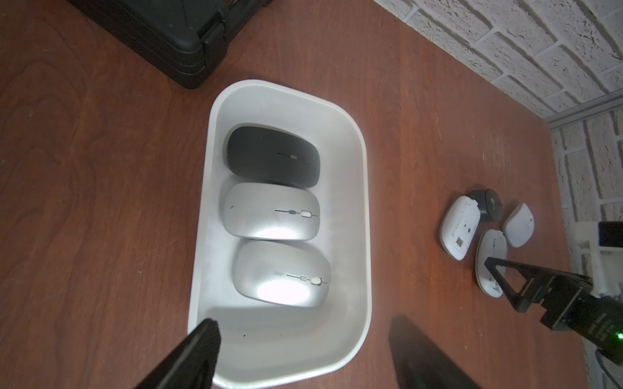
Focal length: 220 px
Q: If I tell someone to run a cable straight from the camera to one object, which needs more cable, the white mouse at (459, 224) or the silver mouse at (280, 273)?
A: The white mouse.
Q: A pointer held at the white mouse at (459, 224) should indicate the silver mouse at (280, 273). Which way in the image does it aim horizontally, left or right?
A: Left.
Q: Suppose a hand passes sideways just in front of the lens, blocking the black mouse at (271, 156) earlier than the white mouse at (459, 224). From which side, right or left, did it enter?
A: Left.
Q: Suppose someone pokes the black case at (180, 34) so it slides right in the picture; does it go away from the centre or toward the centre of the frame?
A: Toward the centre.
